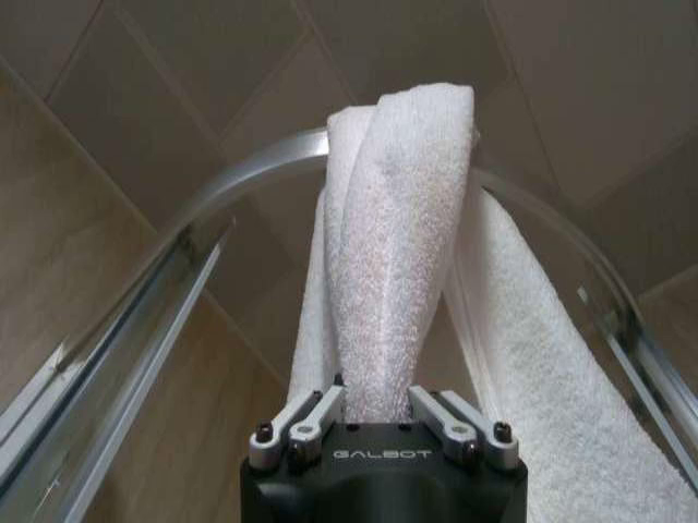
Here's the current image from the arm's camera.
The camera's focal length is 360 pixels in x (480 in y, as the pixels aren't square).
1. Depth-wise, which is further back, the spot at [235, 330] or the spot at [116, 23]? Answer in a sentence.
The spot at [235, 330] is farther.
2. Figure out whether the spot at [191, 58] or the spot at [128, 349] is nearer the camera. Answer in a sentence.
It's the spot at [128, 349].
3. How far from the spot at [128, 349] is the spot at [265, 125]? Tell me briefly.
About 55.6 cm, straight-line.
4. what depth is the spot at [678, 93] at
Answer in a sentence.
The camera is 73.3 cm from the spot at [678, 93].
